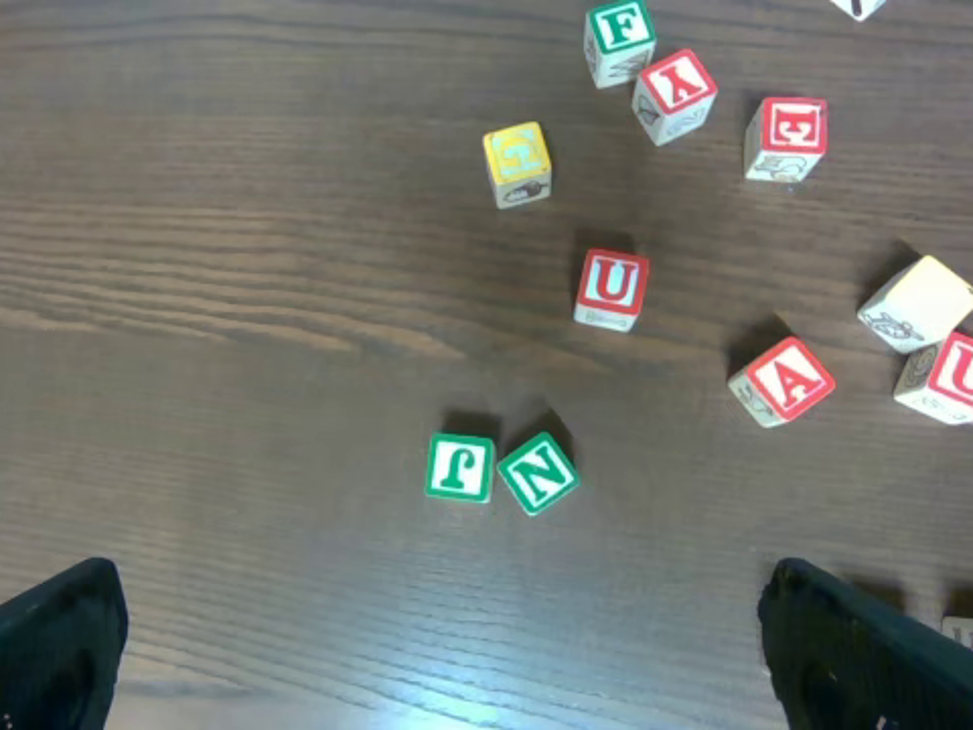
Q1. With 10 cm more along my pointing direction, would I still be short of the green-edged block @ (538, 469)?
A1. Yep

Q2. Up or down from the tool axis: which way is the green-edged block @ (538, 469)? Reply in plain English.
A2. Move down.

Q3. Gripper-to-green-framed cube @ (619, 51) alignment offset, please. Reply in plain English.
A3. Adjust 9.7 cm right and 6.9 cm up.

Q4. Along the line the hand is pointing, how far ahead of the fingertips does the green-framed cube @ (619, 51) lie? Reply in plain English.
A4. Approx. 31.6 cm.

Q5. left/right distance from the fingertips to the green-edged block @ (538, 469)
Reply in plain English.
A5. 4.8 cm right, approximately.

